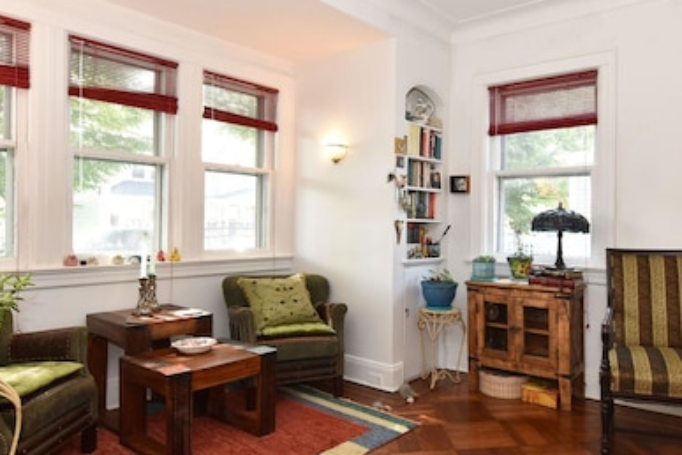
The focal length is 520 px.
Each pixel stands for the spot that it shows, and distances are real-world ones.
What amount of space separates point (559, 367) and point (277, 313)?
6.34 ft

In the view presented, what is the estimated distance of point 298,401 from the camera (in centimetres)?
348

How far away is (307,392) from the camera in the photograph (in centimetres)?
367

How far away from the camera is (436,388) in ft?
12.3

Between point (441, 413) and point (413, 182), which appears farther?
point (413, 182)

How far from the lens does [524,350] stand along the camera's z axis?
340 cm

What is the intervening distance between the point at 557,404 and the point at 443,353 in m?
1.11

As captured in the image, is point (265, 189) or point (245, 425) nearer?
point (245, 425)

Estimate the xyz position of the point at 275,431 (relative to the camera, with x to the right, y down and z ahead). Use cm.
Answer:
(-35, 116, 300)

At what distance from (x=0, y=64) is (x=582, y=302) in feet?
12.6

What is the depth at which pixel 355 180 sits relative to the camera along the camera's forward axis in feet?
13.0

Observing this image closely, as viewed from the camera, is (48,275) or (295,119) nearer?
(48,275)

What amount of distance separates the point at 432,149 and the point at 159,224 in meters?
2.11

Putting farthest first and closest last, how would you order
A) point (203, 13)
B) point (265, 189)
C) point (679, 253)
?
point (265, 189), point (203, 13), point (679, 253)

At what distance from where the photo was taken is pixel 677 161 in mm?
3073

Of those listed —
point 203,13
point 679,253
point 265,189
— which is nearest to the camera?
point 679,253

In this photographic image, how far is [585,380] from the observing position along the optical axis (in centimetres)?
340

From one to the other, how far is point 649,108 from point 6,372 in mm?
3872

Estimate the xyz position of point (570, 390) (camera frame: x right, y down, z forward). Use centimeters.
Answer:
(150, 106, 321)

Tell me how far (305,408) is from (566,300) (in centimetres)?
181

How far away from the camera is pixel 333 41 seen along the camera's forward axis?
388 centimetres

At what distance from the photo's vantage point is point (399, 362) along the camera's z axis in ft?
12.4

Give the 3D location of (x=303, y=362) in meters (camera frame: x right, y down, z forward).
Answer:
(-0.22, 0.88, 3.43)
